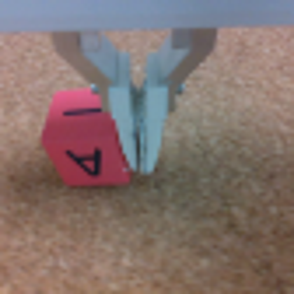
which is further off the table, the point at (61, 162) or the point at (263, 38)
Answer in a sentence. Of the point at (61, 162) and the point at (263, 38), the point at (61, 162) is higher.
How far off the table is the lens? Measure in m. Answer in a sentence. The lens's height over the table is 0.161 metres.
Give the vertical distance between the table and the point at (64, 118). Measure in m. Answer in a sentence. Relative to the table, the height of the point at (64, 118) is 0.042 metres.
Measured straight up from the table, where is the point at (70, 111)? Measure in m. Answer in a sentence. Measured up from the table, the point at (70, 111) is at 0.043 metres.
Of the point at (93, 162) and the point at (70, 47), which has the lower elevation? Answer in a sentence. The one that's lower is the point at (93, 162).
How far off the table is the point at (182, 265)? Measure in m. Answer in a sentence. The point at (182, 265) is 0.000 metres above the table.
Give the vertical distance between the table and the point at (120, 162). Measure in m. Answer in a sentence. The point at (120, 162) is 0.015 metres above the table.
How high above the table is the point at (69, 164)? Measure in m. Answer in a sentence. Measured up from the table, the point at (69, 164) is at 0.023 metres.
